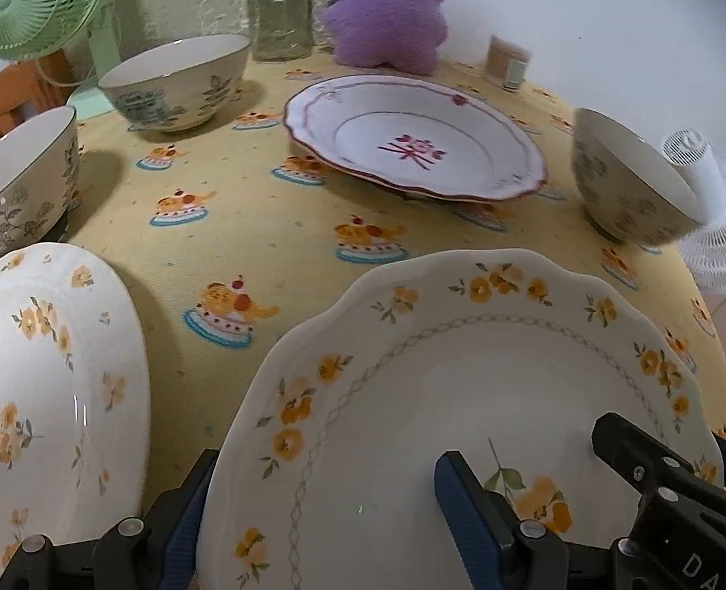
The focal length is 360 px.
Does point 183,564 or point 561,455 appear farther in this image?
point 561,455

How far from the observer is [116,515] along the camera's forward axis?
75mm

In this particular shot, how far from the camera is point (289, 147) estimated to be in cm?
24.4

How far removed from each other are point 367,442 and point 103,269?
0.13 meters

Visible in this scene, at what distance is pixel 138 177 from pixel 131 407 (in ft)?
0.64

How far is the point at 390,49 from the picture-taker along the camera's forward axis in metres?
0.34

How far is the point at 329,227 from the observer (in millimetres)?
196

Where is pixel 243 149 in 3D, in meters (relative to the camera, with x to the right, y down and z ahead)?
(-0.083, -0.109, 0.240)

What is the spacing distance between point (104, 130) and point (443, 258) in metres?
0.35

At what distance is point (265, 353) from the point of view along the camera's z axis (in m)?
0.15

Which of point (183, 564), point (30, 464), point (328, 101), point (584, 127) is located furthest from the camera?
point (328, 101)

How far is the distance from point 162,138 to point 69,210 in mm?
98

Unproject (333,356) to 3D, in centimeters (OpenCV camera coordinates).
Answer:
(-1.0, 2.0, 11.6)

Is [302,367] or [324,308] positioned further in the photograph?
[324,308]

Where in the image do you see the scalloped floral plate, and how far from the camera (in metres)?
(446, 419), 0.127 metres

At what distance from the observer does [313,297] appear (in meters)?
0.17

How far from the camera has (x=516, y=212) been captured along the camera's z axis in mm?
229

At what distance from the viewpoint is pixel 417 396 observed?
128mm
